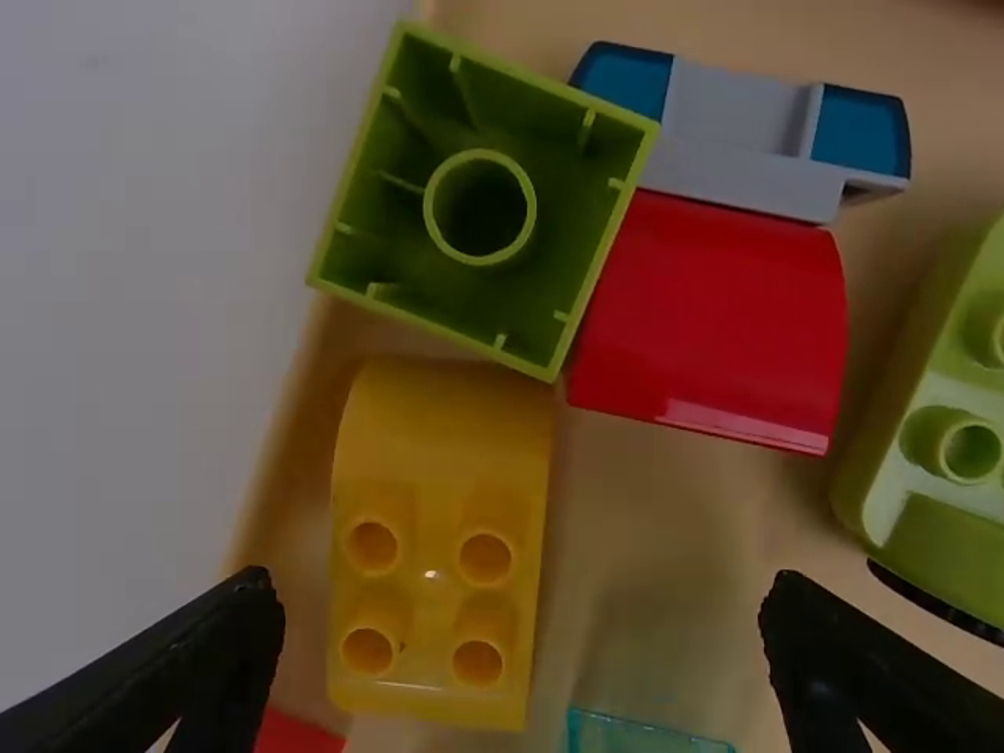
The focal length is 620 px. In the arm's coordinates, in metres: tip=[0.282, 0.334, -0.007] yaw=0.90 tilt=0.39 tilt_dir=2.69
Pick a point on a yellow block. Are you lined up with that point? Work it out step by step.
Yellow block: at (440, 542)
Spot straight below the gripper: (518, 604)
Gap right in the image ~ -0.011 m
Gap up in the image ~ 0.011 m
Image right, in the arm's axes = (cos(yaw), sin(yaw)) = (cos(0.90), sin(0.90)) = (0.622, 0.783)
Image up, in the arm's axes = (-sin(yaw), cos(yaw)) = (-0.783, 0.622)
Move = gap right * image right + gap up * image up = -0.011 * (0.622, 0.783) + 0.011 * (-0.783, 0.622) = (-0.015, -0.002) m
New position = tip + move = (0.282, 0.334) + (-0.015, -0.002) = (0.267, 0.332) m
Length of the move = sqrt((-0.015)**2 + (-0.002)**2) = 0.015 m
Lined up (within 0.02 m)? 0.015 < 0.02, so yes
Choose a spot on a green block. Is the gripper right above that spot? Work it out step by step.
Green block: at (603, 204)
Spot straight below the gripper: (518, 604)
Gap right in the image ~ 0.012 m
Gap up in the image ~ 0.056 m
Image right, in the arm's axes = (cos(yaw), sin(yaw)) = (cos(0.90), sin(0.90)) = (0.622, 0.783)
Image up, in the arm's axes = (-sin(yaw), cos(yaw)) = (-0.783, 0.622)
Move = gap right * image right + gap up * image up = 0.012 * (0.622, 0.783) + 0.056 * (-0.783, 0.622) = (-0.036, 0.044) m
New position = tip + move = (0.282, 0.334) + (-0.036, 0.044) = (0.246, 0.378) m
Length of the move = sqrt((-0.036)**2 + 0.044**2) = 0.057 m
Lined up (within 0.02 m)? 0.057 >= 0.02, so no
